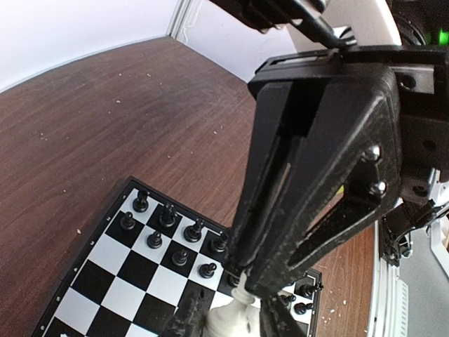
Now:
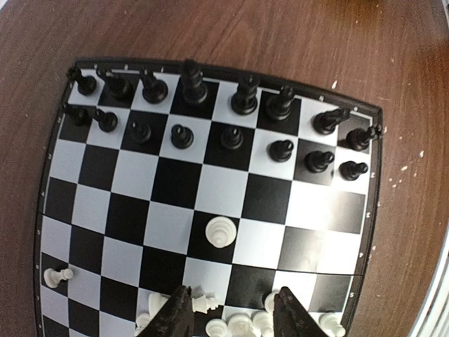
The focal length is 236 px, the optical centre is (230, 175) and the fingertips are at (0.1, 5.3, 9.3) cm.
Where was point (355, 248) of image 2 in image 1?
out of view
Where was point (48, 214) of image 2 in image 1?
[75, 288]
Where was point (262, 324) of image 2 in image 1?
out of view
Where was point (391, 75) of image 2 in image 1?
[329, 251]
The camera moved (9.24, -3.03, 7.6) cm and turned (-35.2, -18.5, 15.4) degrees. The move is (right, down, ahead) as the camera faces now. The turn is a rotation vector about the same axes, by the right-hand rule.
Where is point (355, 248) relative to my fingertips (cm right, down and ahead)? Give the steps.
Match in image 1: out of view, so can't triangulate
Estimated depth ≈ 15.8 cm
Right of the camera ≈ 9.5 cm
Down from the camera ≈ 5.6 cm
From the fingertips = (right, down, depth) - fingertips = (9.5, 5.6, 15.8) - (0.1, 5.3, 9.3) = (9.4, 0.3, 6.5) cm
Between the fingers? no
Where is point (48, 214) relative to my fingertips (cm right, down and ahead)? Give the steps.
Match in image 1: (75, 288)
Lens distortion: too large to triangulate
Estimated depth ≈ 15.2 cm
Right of the camera ≈ -14.9 cm
Down from the camera ≈ 3.2 cm
From the fingertips = (right, down, depth) - fingertips = (-14.9, 3.2, 15.2) - (0.1, 5.3, 9.3) = (-15.0, -2.1, 5.9) cm
Between the fingers? no
